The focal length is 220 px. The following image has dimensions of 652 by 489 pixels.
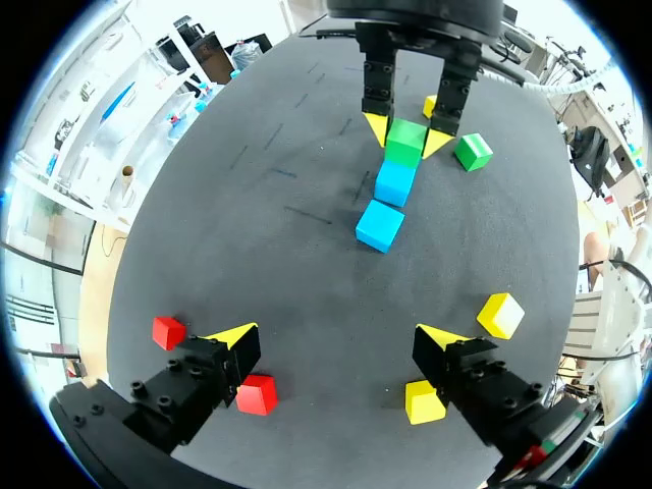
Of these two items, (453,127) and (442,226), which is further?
(442,226)

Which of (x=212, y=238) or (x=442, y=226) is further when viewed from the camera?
(x=212, y=238)

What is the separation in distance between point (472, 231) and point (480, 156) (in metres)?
0.081

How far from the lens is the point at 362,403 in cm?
15.8

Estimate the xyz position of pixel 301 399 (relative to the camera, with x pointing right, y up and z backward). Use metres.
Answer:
(-0.033, -0.143, -0.165)

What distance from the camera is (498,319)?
5.28 inches

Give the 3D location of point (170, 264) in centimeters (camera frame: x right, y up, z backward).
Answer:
(-21.2, -2.0, -21.6)

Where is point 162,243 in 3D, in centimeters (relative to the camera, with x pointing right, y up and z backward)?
(-23.9, 0.7, -22.5)

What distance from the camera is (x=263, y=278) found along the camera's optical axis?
19.7cm

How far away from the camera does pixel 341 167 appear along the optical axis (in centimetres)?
21.5

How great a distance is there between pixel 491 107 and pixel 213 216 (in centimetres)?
44.1

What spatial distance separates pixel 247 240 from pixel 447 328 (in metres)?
0.214

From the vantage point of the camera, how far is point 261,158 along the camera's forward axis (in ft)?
0.763

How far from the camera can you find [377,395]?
0.159 m

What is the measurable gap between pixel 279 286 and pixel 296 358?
0.226ft

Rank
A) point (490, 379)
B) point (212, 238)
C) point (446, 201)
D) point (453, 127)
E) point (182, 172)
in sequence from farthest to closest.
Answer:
point (182, 172) > point (212, 238) > point (446, 201) > point (453, 127) > point (490, 379)

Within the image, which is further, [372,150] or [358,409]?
[372,150]

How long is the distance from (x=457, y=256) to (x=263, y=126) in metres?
0.284

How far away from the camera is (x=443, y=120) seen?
118 millimetres

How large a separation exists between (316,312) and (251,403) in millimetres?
107

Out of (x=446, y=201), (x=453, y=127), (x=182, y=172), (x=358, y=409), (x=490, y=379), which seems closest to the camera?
(x=490, y=379)

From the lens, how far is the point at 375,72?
110mm

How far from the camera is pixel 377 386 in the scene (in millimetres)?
161
